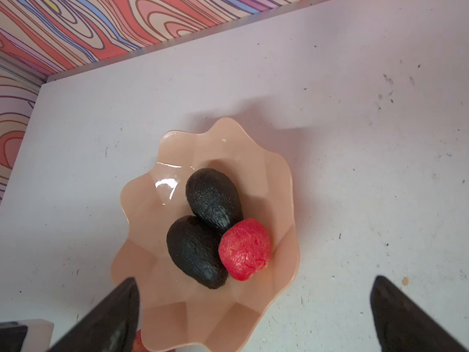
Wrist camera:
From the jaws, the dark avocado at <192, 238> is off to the left as seen in the photo.
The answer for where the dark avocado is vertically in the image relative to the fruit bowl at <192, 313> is up.
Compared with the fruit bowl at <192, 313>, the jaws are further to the right in the image.
